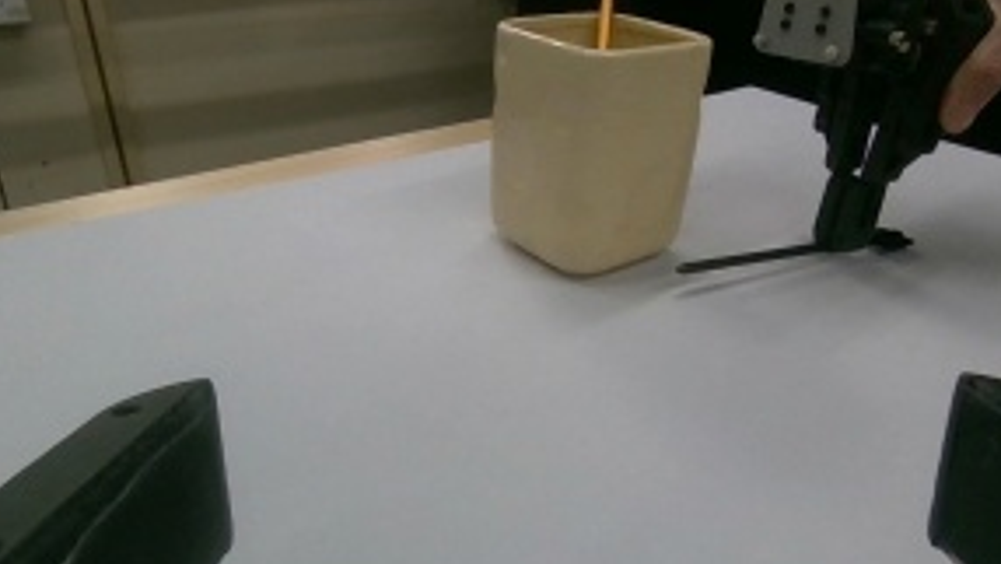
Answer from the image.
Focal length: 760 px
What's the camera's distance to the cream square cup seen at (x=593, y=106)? I'd say 327 mm.
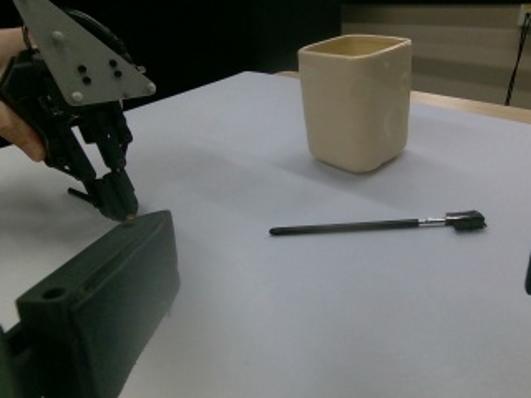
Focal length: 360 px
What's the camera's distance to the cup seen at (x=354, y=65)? I'd say 281 mm.
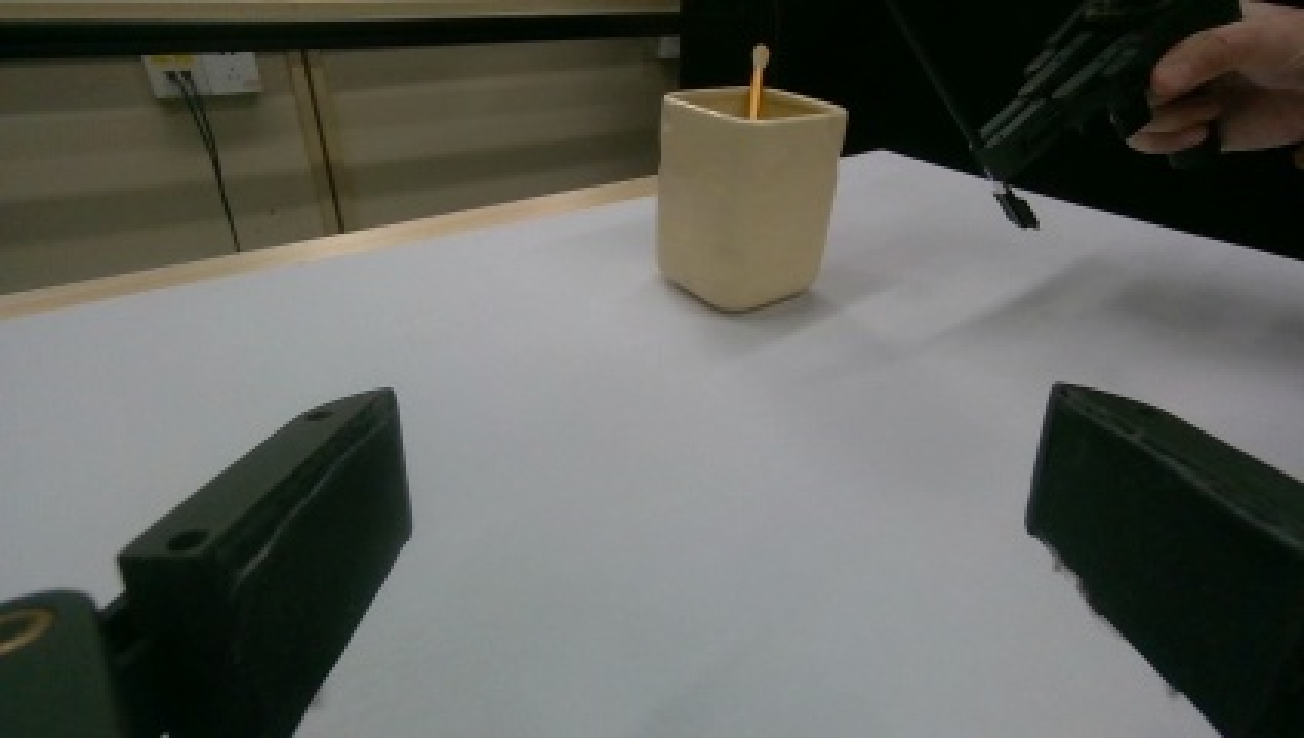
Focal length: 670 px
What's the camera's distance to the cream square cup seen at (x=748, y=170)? I'd say 336 mm.
